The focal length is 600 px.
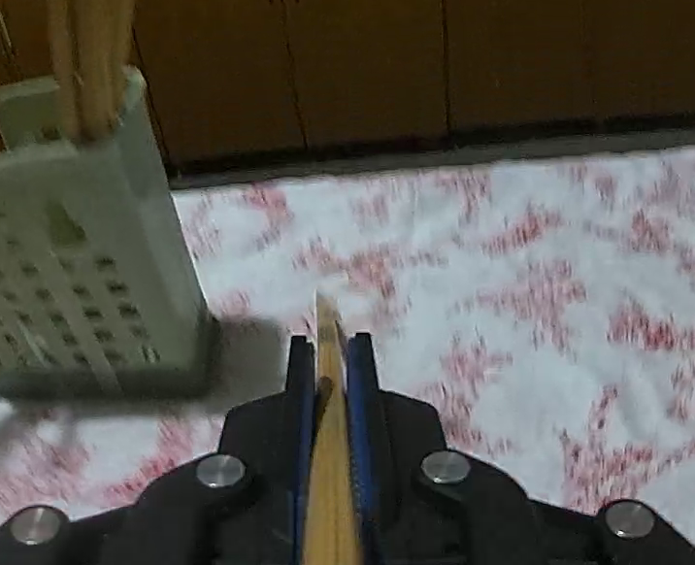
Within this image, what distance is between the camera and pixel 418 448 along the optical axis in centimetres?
9.2

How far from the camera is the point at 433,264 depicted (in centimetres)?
33.8

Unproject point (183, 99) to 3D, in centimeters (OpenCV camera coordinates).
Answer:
(-42.3, -46.6, 144.7)

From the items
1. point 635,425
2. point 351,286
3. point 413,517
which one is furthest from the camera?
point 351,286

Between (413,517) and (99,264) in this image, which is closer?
(413,517)

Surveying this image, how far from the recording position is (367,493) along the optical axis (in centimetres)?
8.1

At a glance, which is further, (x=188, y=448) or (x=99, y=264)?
(x=188, y=448)

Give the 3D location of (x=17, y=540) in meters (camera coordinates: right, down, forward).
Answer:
(-0.042, 0.035, 0.065)

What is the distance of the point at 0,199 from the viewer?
0.195 m

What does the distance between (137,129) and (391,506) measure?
0.594ft

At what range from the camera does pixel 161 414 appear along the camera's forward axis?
0.902 feet

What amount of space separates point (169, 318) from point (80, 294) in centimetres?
4.0

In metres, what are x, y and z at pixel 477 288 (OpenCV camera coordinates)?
(0.071, 0.004, 0.321)

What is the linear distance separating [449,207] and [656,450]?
0.202 meters

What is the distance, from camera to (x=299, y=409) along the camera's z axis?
0.098 metres

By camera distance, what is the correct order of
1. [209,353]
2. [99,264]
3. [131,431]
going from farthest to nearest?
[209,353] → [131,431] → [99,264]

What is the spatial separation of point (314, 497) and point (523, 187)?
0.339 metres

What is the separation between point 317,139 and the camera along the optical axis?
154.3cm

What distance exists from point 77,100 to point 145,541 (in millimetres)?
145

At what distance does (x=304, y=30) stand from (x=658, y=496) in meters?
1.336

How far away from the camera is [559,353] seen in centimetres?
28.2

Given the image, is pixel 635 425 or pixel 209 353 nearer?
pixel 635 425

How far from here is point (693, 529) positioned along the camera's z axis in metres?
0.200
